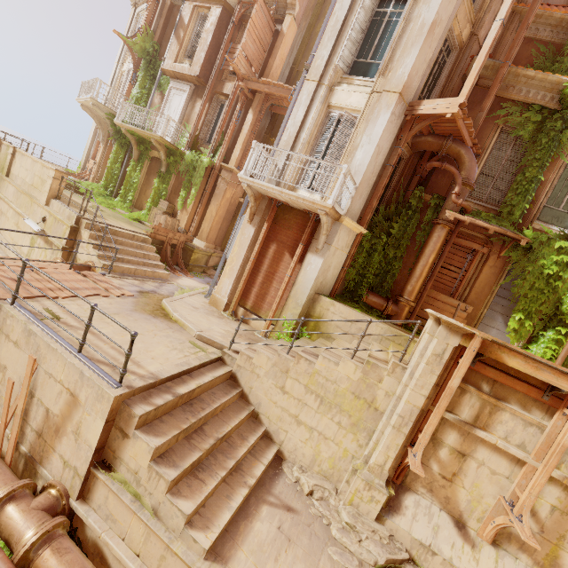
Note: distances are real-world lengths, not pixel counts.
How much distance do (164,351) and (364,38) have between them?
11364 millimetres

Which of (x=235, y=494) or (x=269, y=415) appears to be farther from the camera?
(x=269, y=415)

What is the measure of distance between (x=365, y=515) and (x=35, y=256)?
14268mm

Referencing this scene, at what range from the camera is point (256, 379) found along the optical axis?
23.0 feet

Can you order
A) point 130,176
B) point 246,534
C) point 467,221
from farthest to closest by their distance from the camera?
point 130,176 → point 467,221 → point 246,534

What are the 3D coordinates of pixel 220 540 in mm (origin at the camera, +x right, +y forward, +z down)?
(-998, 4469, 4029)

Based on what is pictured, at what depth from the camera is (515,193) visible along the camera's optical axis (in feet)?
31.0

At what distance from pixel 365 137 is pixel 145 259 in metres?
9.27

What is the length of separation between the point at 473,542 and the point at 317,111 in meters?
11.7

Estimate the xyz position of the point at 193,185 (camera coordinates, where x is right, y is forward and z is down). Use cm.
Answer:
(-480, 1514, -528)

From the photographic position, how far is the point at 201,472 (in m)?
4.96

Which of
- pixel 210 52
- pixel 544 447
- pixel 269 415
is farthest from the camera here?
pixel 210 52

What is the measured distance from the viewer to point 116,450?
470 cm

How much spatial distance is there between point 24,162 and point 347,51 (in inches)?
584

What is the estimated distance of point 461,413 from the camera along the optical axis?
220 inches

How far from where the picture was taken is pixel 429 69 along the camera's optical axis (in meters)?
8.89

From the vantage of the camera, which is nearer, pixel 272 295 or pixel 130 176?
pixel 272 295

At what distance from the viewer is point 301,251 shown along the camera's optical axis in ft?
29.6

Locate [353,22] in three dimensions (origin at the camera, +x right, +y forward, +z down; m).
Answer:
(2.19, 8.94, -8.23)

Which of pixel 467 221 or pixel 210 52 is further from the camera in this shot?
pixel 210 52

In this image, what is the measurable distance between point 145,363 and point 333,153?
8.39m

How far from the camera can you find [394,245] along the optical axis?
33.0ft

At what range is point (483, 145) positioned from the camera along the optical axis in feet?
32.0
